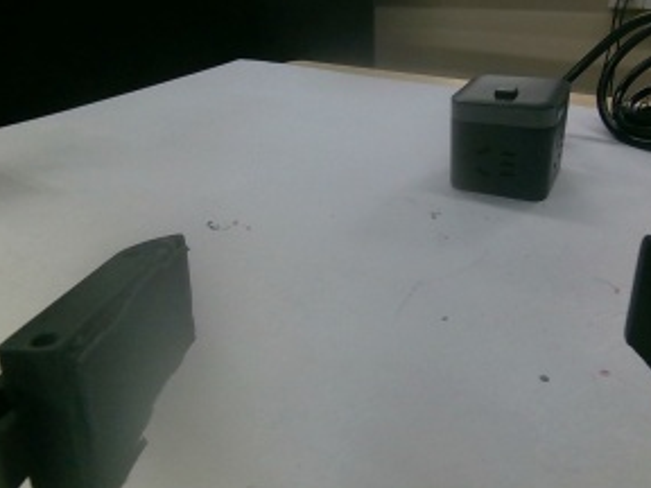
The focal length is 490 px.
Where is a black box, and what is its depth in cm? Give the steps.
Location: (509, 109)
Endpoints: (503, 195), (512, 78)
Size in pixels = √((512 − 503)² + (195 − 78)²) = 117 px
Real size ≈ 6.7 cm
Depth = focal length × real size ÷ size in pixels = 490 × 6.7 ÷ 117 = 28.1 cm
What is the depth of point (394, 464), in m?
0.153
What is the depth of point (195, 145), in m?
0.412
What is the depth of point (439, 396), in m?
0.173
